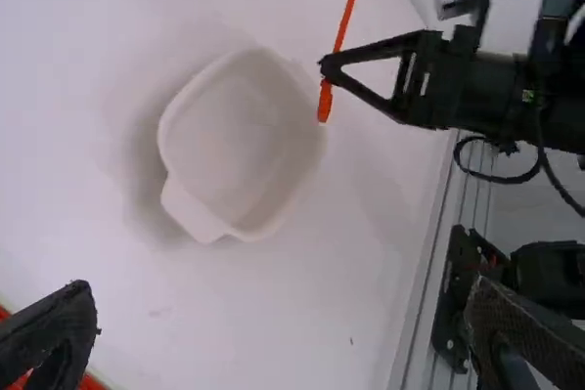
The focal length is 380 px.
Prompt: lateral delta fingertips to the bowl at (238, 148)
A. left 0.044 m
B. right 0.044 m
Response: A. left 0.044 m

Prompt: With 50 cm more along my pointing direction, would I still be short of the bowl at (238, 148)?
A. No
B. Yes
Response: A. No

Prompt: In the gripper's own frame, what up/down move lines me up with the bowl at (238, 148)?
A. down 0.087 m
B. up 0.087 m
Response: A. down 0.087 m

